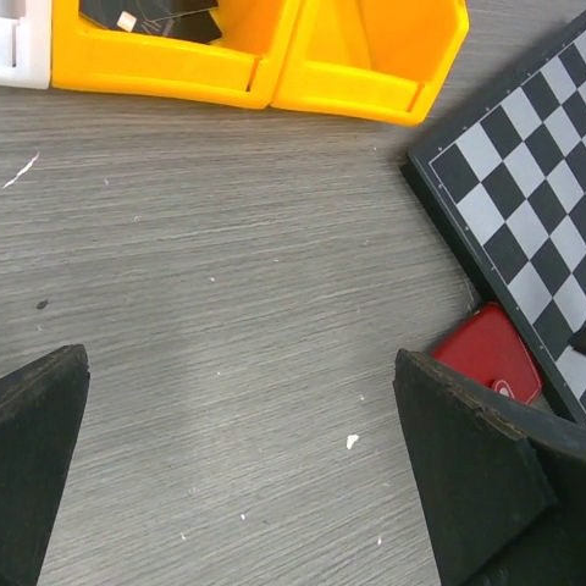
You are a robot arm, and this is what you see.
Is the red cover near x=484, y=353 beyond where the jaws end up after a 30 cm advance along their pointing direction? no
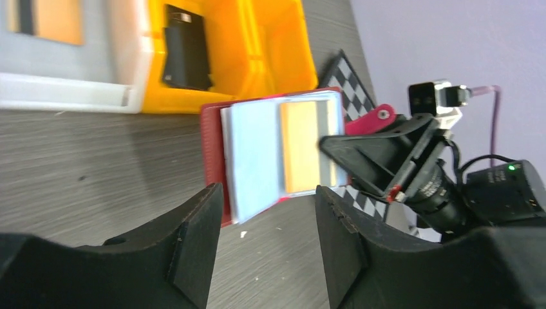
Is the tan credit card near x=42, y=18 beyond where the jaws end up after a 10 cm advance along their pointing direction? yes
